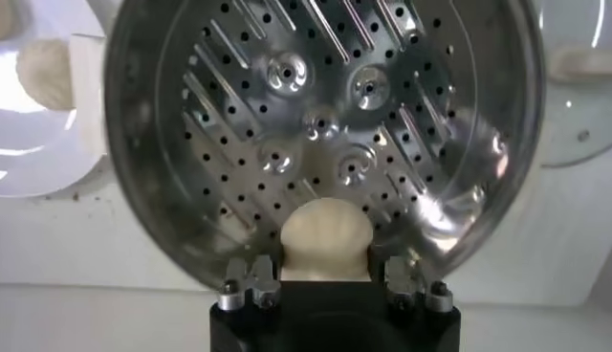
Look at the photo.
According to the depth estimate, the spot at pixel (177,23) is 0.240 metres from the camera.
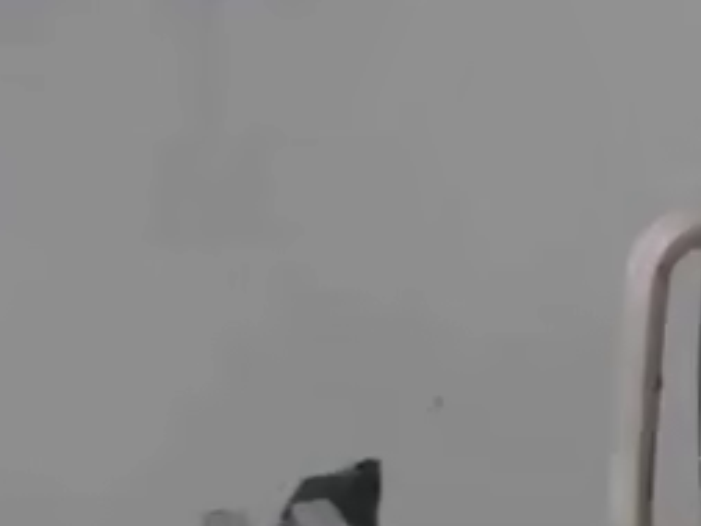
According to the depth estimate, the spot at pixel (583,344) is 0.517 metres from the camera.
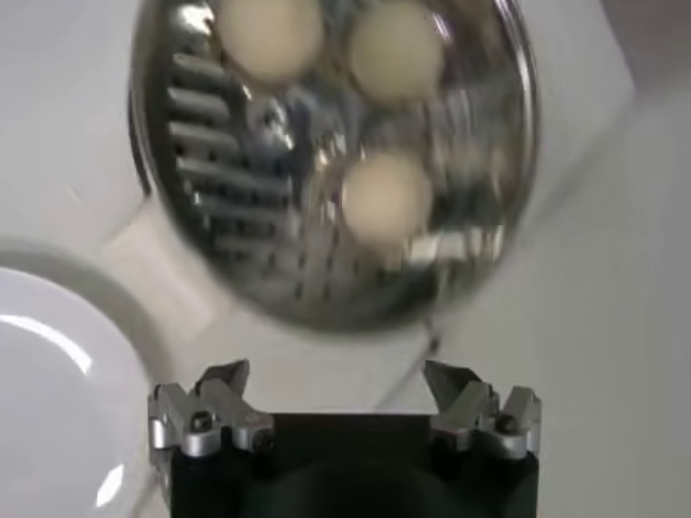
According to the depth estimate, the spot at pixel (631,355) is 0.784 metres from the camera.
